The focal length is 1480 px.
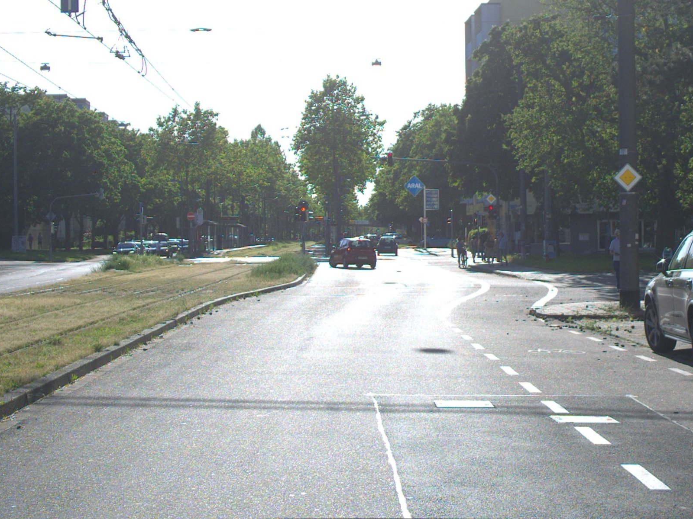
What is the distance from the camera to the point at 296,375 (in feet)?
53.9

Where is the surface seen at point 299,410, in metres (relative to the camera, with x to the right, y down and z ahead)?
(-0.41, 1.32, 13.04)

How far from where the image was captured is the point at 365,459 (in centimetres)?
993

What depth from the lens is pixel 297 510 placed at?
8268mm

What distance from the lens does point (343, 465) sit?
9.74 metres

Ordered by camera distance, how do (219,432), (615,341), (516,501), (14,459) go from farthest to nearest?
(615,341), (219,432), (14,459), (516,501)

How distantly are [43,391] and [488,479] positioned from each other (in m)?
5.60

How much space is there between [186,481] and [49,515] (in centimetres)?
121

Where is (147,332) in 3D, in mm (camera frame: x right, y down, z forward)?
(-2863, 1050, 21441)

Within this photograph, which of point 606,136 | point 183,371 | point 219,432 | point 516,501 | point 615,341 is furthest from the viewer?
point 606,136

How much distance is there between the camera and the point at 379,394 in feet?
47.4

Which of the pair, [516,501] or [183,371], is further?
[183,371]

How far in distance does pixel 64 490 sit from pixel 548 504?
9.36ft

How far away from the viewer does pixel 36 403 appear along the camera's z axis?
13106 millimetres

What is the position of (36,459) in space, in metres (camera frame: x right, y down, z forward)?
(-2.12, 1.36, 10.17)

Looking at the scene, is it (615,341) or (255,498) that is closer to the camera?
(255,498)

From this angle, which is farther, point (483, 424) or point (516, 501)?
point (483, 424)

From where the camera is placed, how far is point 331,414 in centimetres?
1269

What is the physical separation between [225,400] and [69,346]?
18.5 ft

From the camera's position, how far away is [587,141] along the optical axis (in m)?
54.1

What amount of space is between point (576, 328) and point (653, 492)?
1777 cm

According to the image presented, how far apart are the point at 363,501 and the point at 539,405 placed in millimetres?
5307

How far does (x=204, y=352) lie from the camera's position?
1955 centimetres
